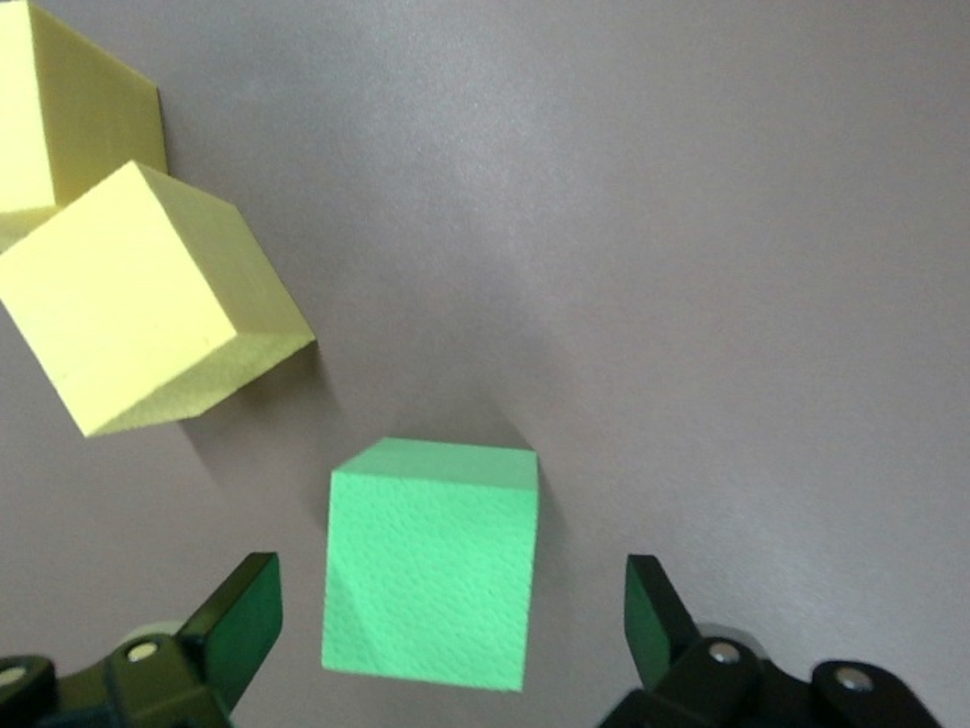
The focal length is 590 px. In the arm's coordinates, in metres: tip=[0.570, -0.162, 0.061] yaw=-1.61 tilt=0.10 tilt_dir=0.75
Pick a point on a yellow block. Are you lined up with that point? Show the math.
Yellow block: at (79, 114)
Spot straight below the gripper: (455, 585)
Error right in the picture ≈ -0.124 m
Error up in the picture ≈ 0.149 m
Picture right, in the arm's axes = (cos(yaw), sin(yaw)) = (cos(-1.61), sin(-1.61)) = (-0.039, -0.999)
Picture up, in the arm's axes = (-sin(yaw), cos(yaw)) = (0.999, -0.039)
Move = error right * picture right + error up * picture up = -0.124 * (-0.039, -0.999) + 0.149 * (0.999, -0.039) = (0.154, 0.118) m
Goal = tip + move = (0.570, -0.162) + (0.154, 0.118) = (0.724, -0.044) m
Length of the move = sqrt(0.154^2 + 0.118^2) = 0.194 m
Lined up (within 0.02 m)? 0.194 >= 0.02, so no
